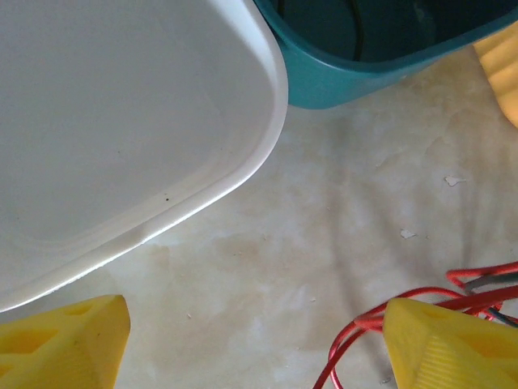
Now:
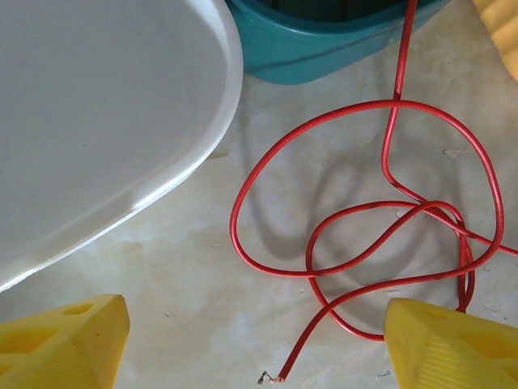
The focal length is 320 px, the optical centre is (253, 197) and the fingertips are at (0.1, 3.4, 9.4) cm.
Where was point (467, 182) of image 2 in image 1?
[464, 208]
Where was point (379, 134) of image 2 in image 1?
[388, 159]
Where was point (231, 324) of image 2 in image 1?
[247, 328]
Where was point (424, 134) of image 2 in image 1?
[428, 161]
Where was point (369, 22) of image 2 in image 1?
[395, 65]
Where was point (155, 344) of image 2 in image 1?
[176, 344]
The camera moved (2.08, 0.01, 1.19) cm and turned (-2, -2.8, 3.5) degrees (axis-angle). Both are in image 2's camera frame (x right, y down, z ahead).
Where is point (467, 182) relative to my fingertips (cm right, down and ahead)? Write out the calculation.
In image 1: (464, 208)
Lens distortion: small
Corrected for the turn = (464, 208) rotated by (2, 2.8, -3.5) degrees = (487, 183)
Disparity in x = 487 − 467 = 20 px
Pixels from centre = 487 − 253 = 234 px
Depth = (focal length × move right − pixels from centre × move ahead) / disparity = (320 × 2.08 − 234 × 1.19) / 20 = (665.6 − 278.46) / 20 = 387.14 / 20 = 19.4 cm
Right of the camera ≈ 13.2 cm
Down from the camera ≈ -0.9 cm
Offset = (right, down, depth) − fingertips = (13.2, -0.9, 19.4) − (0.1, 3.4, 9.4) = (13.1, -4.3, 10.0) cm
If I closed now, would that point be between the fingertips? no
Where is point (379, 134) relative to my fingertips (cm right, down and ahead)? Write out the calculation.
In image 1: (388, 159)
Lens distortion: small
Corrected for the turn = (388, 159) rotated by (2, 2.8, -3.5) degrees = (405, 138)
Disparity in x = 405 − 379 = 26 px
Pixels from centre = 405 − 253 = 152 px
Depth = (focal length × move right − pixels from centre × move ahead) / disparity = (320 × 2.08 − 152 × 1.19) / 26 = (665.6 − 180.88) / 26 = 484.72 / 26 = 18.6 cm
Right of the camera = (x − centre x) × depth / focal length = (379 − 253) × 18.6 / 320 = 7.3 cm
Down from the camera = (y − centre y) × depth / focal length = (134 − 197) × 18.6 / 320 = -3.7 cm
Offset = (right, down, depth) − fingertips = (7.3, -3.7, 18.6) − (0.1, 3.4, 9.4) = (7.2, -7.1, 9.2) cm
If I closed now, would that point be between the fingertips? no
